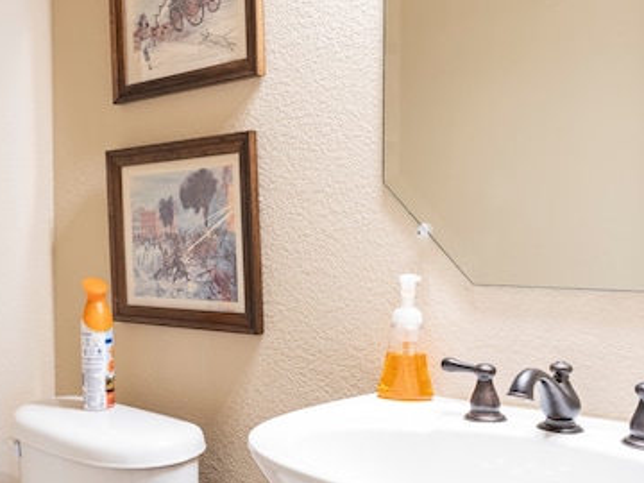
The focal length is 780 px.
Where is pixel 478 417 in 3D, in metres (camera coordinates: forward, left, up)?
(1.02, -0.20, -0.23)

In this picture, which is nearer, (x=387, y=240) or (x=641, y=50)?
(x=641, y=50)

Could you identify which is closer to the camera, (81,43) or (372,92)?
(372,92)

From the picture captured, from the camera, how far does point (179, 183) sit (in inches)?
59.0

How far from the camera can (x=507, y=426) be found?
3.25 feet

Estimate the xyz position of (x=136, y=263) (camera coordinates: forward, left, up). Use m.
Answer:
(1.58, 0.38, -0.05)

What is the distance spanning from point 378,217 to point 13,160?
93 centimetres

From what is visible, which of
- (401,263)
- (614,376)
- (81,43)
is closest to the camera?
(614,376)

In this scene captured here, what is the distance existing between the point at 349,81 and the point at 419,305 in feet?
1.25

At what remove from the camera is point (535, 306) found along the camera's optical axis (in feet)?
3.59

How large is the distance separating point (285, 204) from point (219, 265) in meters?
0.18

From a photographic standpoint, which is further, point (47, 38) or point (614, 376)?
point (47, 38)

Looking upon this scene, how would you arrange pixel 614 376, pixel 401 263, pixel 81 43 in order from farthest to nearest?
pixel 81 43 → pixel 401 263 → pixel 614 376

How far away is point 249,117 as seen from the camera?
55.6 inches

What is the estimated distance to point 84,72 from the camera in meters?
1.73

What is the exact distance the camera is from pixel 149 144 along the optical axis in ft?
5.17

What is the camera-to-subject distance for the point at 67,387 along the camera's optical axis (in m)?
1.77

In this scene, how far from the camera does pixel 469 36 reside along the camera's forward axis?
1.18 meters

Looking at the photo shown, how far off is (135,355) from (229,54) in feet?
2.14

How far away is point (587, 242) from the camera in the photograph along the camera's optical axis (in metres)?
1.07

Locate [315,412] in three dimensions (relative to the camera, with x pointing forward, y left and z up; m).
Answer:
(1.04, 0.01, -0.23)

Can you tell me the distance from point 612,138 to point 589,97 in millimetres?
63

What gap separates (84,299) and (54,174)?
0.31 meters
